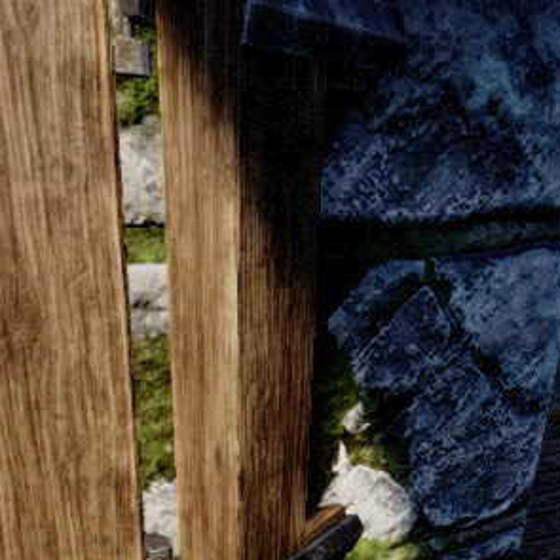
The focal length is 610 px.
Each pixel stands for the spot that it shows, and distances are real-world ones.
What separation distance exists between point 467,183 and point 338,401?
1.96 feet

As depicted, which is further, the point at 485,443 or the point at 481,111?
the point at 485,443

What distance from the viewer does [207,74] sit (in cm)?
106

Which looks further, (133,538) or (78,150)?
(133,538)

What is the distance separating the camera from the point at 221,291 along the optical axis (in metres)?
1.12

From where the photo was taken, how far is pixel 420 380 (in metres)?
1.50

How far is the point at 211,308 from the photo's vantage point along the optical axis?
3.76ft

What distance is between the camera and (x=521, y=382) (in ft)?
5.21

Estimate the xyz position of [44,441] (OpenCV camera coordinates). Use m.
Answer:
(-0.47, 0.33, 1.27)

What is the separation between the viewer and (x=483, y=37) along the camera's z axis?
4.36 ft

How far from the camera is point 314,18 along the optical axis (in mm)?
1088

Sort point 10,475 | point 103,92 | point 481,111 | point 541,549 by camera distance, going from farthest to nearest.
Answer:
point 541,549, point 481,111, point 10,475, point 103,92

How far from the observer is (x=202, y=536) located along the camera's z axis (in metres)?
1.30

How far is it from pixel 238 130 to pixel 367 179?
39 centimetres

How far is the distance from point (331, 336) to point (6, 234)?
2.21 feet

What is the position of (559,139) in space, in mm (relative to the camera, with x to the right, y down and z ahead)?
(673, -331, 1437)

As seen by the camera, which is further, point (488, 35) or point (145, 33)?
point (488, 35)

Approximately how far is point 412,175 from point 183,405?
2.30 ft

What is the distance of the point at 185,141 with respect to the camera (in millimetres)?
1123

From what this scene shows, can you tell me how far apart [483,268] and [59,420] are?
3.33ft

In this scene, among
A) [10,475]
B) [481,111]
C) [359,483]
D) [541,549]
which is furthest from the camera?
[541,549]

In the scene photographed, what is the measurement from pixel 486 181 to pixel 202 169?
69 centimetres

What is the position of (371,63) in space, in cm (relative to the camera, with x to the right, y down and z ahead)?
(19, -41, 124)
